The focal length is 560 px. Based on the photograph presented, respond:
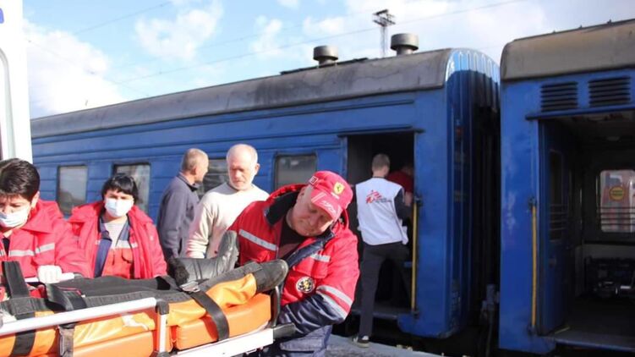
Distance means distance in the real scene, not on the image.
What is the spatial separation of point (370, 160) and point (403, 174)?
1.26 ft

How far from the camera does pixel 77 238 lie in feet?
10.5

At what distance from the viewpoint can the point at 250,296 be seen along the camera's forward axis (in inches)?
81.4

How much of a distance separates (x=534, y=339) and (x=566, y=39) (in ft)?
7.92

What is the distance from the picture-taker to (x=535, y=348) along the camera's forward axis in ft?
14.6

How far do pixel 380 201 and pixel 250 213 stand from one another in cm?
274

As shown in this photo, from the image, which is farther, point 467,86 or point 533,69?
point 467,86

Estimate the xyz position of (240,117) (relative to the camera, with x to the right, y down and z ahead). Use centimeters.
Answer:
(-89, -71, 648)

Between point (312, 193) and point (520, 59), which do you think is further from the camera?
point (520, 59)

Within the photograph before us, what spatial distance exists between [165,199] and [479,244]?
309cm

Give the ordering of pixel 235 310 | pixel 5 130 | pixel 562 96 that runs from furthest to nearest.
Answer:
1. pixel 562 96
2. pixel 5 130
3. pixel 235 310

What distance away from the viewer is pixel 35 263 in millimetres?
2416

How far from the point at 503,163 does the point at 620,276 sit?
104 inches

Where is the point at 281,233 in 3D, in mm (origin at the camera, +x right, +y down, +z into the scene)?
(-154, 241, 2432)

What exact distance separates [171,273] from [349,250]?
727mm

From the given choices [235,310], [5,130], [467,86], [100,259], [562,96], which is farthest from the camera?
[467,86]

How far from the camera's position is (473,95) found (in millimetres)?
5520

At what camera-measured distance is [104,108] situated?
28.6 ft

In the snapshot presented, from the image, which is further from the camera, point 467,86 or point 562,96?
point 467,86

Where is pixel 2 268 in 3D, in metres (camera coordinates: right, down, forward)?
(-1.02, 0.29, 1.80)

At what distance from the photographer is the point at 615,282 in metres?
6.20

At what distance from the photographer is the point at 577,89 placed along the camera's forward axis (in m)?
4.35

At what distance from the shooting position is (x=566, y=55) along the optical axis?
4438mm
